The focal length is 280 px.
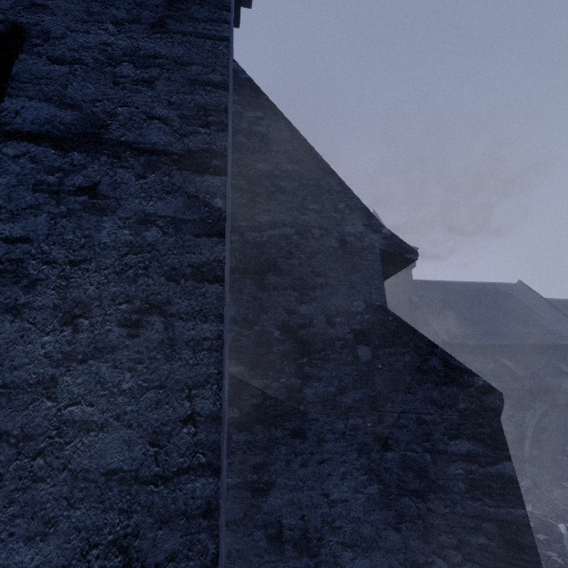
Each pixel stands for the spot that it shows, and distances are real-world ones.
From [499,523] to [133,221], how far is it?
4.48m

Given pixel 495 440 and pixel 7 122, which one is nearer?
pixel 7 122

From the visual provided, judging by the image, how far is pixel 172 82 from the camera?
1.97 meters

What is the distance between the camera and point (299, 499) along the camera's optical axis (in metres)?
3.41

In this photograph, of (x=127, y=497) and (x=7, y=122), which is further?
(x=7, y=122)

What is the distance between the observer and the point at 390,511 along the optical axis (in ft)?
11.4

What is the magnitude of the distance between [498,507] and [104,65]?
5.33 meters

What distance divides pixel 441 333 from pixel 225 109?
21.3 m

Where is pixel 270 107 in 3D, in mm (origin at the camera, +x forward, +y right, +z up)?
(5348, -259, 3317)

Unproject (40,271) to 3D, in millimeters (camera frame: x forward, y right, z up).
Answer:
(1435, -1231, 65)

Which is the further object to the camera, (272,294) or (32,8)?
(272,294)

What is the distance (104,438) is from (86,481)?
0.16 m

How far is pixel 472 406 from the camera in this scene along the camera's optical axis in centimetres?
333

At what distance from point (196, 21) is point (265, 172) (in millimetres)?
2681

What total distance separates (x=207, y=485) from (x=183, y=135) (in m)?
1.98

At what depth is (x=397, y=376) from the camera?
3.82 metres

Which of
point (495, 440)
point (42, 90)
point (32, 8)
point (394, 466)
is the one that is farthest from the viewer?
point (394, 466)

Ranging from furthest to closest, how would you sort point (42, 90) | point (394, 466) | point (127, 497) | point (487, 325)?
point (487, 325) > point (394, 466) > point (42, 90) > point (127, 497)

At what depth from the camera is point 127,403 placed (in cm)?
132

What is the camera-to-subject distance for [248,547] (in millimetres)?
3184

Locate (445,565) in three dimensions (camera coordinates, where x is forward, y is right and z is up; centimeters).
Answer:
(312, 178, -310)

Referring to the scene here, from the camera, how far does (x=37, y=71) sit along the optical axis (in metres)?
1.81

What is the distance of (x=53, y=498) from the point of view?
1.17 meters
